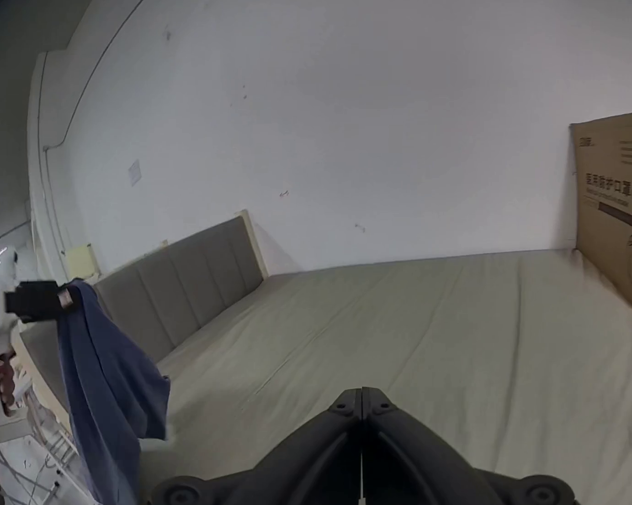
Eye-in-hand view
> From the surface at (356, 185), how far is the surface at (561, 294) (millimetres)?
852 mm.
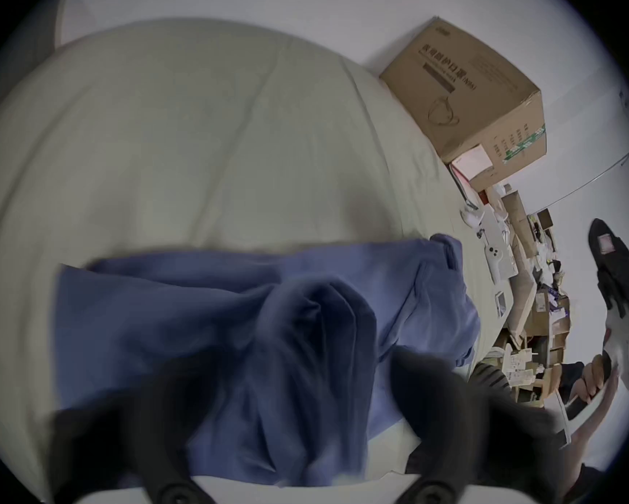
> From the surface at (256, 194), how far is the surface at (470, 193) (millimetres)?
818 mm.
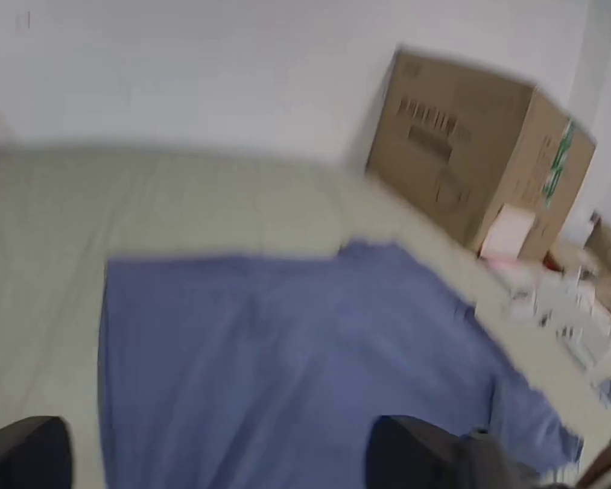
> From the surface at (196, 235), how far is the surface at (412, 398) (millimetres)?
438 mm.
